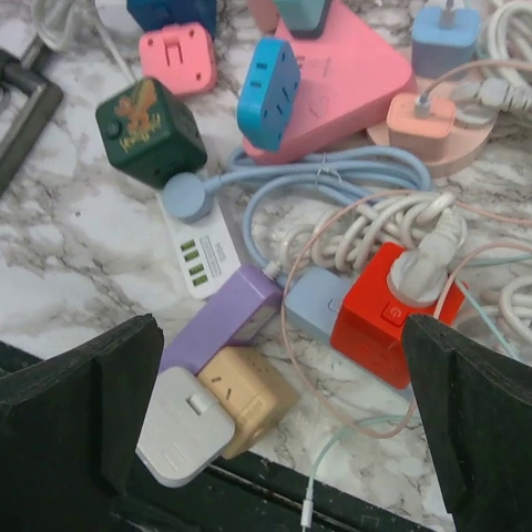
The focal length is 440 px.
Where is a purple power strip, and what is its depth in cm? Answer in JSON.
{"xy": [247, 299], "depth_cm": 30.7}
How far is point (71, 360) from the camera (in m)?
0.100
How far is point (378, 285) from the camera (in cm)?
25.9
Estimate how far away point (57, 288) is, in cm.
41.3
